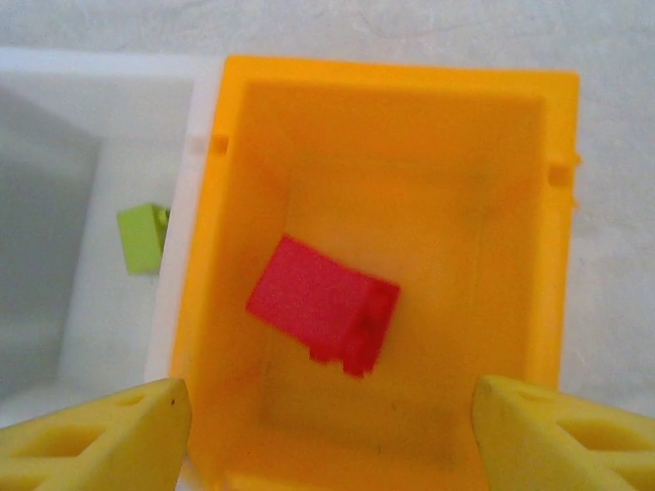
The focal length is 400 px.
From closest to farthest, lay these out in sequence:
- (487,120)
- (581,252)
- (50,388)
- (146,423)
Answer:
(146,423) < (487,120) < (581,252) < (50,388)

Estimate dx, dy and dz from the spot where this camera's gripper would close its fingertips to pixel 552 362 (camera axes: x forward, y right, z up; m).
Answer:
(0.025, 0.066, 0.001)

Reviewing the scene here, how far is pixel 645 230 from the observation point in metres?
0.187

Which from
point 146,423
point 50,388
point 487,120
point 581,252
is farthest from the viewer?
point 50,388

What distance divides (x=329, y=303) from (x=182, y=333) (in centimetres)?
5.0

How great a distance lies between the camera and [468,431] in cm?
18.3

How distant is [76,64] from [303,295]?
127mm

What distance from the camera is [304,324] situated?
142mm

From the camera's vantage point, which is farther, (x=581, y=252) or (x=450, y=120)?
(x=581, y=252)

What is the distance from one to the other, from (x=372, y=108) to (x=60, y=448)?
0.437 feet

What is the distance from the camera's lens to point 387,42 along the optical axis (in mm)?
218

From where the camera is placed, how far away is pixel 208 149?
0.141 m

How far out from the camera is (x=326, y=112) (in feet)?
0.514

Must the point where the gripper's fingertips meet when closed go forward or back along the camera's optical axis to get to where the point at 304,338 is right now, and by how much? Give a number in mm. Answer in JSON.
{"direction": "forward", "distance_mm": 48}

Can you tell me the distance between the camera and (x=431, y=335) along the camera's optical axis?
194 mm

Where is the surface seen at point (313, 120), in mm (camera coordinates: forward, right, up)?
(166, -4, 52)

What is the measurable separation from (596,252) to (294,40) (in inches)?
7.58

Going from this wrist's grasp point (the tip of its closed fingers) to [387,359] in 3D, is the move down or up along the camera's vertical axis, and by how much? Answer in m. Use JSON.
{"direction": "down", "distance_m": 0.020}

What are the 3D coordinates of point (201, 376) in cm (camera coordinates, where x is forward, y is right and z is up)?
(13.8, -4.2, -4.5)

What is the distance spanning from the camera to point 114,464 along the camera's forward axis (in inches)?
2.45

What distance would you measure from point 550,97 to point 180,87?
0.131 metres

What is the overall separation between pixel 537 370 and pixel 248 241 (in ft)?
0.365

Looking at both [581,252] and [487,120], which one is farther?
[581,252]

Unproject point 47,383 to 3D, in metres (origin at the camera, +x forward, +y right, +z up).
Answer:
(0.219, -0.151, -0.075)

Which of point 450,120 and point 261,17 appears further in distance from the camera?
point 261,17

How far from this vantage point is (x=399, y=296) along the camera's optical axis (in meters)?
0.199

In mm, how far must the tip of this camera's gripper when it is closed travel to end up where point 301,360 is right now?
113
